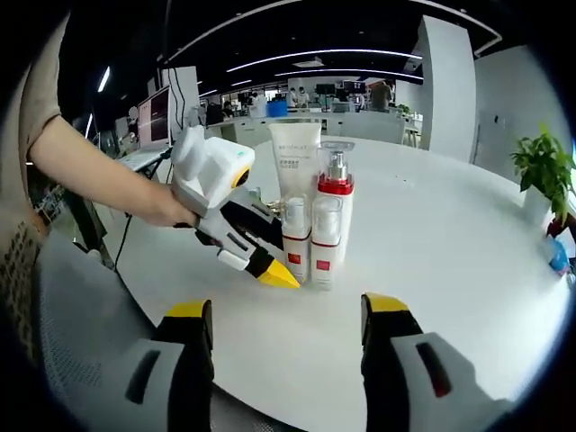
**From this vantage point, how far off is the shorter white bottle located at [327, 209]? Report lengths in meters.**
Approx. 0.168 meters.

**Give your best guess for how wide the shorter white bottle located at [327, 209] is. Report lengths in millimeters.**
Approx. 27 millimeters.

